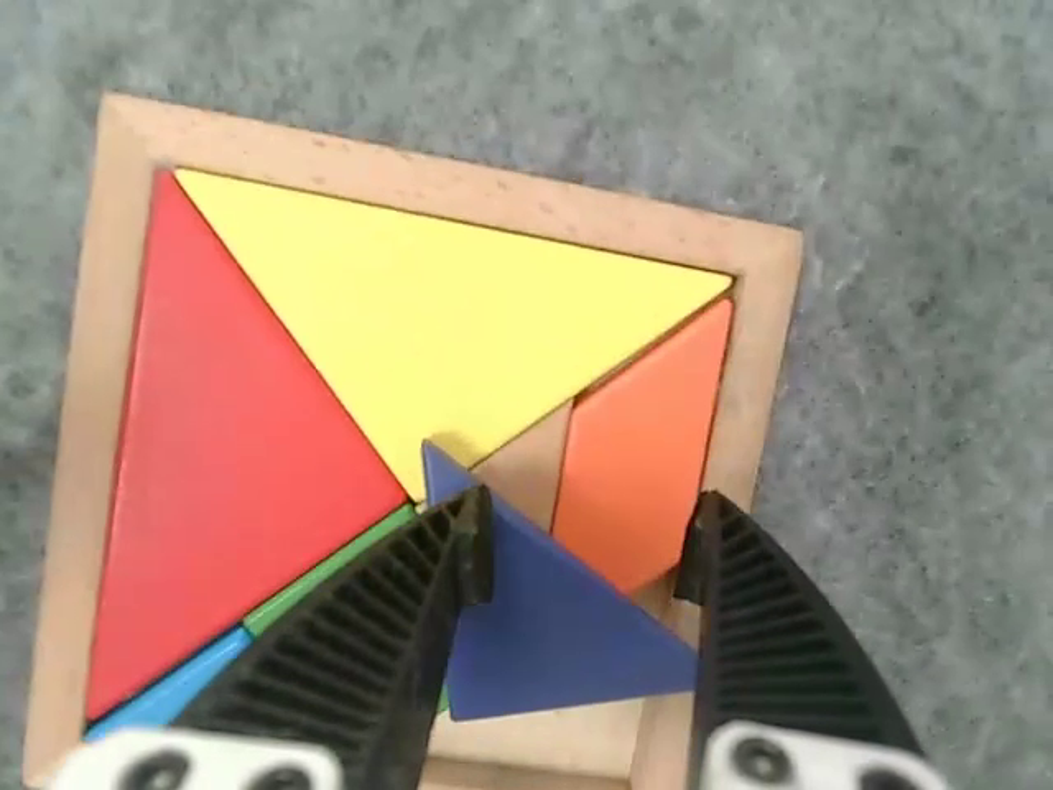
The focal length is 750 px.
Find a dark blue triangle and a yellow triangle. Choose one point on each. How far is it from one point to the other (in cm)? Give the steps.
Dark blue triangle: at (556, 641), depth ≈ 12.7 cm
Yellow triangle: at (448, 329), depth ≈ 13.3 cm
Offset in the image plane ≈ 5.6 cm
Depth offset = 13.3 - 12.7 = 0.6 cm
Total distance = √(offset in the image plane² + depth offset²) = √(5.6² + 0.6²) = 5.6 cm
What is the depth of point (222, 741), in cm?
7.6
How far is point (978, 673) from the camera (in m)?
0.157
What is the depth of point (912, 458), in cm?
15.1
